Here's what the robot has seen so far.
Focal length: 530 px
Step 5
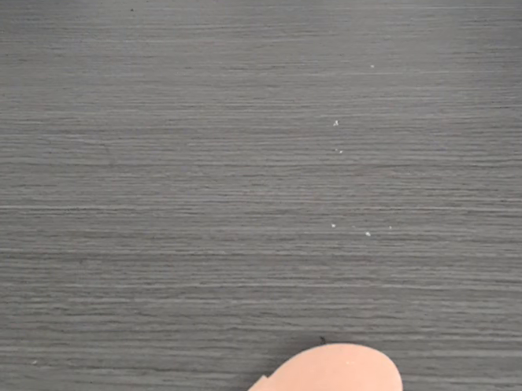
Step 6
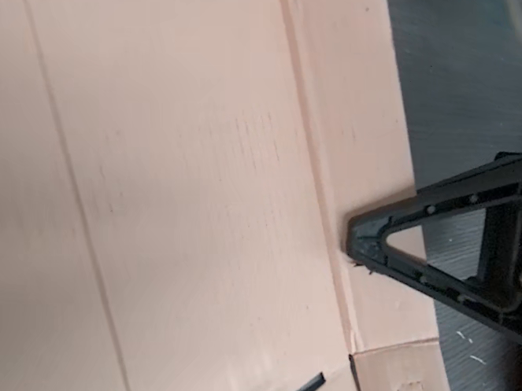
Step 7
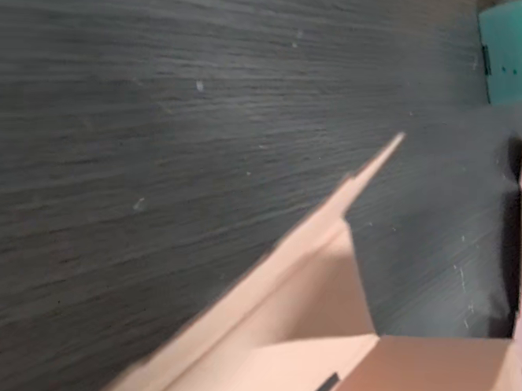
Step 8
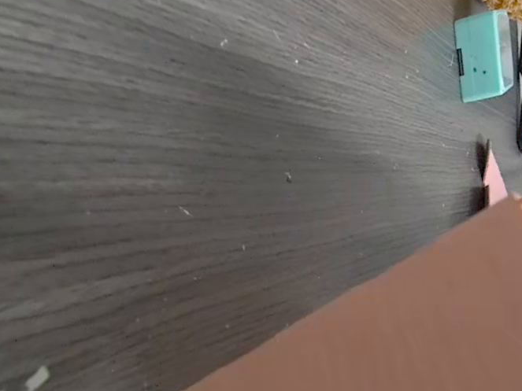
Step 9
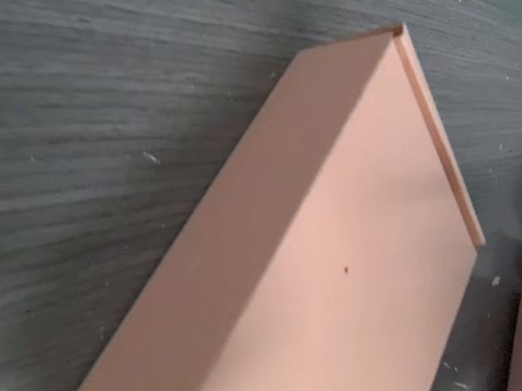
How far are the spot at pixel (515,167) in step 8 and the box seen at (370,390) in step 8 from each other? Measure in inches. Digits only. 23.6
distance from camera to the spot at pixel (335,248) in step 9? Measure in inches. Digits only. 5.9
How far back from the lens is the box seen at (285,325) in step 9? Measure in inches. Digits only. 5.3
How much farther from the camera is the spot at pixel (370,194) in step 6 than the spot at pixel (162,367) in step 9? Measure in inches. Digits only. 3.6
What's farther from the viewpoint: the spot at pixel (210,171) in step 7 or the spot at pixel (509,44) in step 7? spot at pixel (509,44) in step 7
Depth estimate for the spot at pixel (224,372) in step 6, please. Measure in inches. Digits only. 6.7
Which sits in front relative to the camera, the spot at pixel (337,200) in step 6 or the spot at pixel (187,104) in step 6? spot at pixel (187,104) in step 6
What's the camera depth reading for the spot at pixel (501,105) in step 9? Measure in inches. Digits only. 13.6
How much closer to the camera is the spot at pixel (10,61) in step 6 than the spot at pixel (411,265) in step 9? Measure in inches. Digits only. 1.9
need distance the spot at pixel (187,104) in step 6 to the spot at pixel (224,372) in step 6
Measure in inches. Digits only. 3.3
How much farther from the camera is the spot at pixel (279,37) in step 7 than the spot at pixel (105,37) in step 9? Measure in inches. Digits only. 2.3
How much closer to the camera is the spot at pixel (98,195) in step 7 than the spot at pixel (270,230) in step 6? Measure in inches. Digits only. 2.2
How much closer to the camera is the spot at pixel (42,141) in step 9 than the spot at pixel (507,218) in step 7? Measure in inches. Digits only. 11.1
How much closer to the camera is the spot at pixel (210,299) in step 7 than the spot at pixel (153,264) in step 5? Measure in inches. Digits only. 2.2
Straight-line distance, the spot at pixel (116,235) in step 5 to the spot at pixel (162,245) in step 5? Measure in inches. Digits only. 0.9
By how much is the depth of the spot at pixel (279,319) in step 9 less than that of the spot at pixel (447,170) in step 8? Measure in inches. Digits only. 10.3
